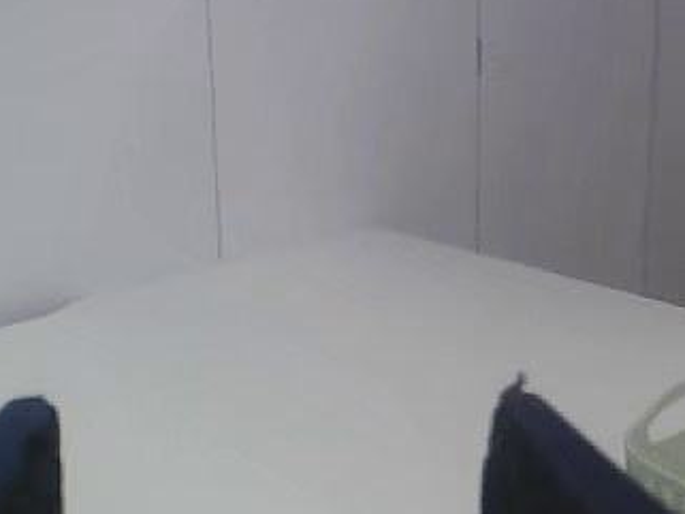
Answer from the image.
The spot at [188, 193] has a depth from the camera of 1039 millimetres.
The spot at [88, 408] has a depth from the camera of 773 millimetres.
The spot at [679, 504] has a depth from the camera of 501 millimetres.
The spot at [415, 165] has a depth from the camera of 1232 millimetres.
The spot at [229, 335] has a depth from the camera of 912 millimetres.
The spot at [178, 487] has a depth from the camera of 661 millimetres.
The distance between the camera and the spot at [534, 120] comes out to 1348 millimetres.
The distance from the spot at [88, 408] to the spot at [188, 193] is 321 millimetres.
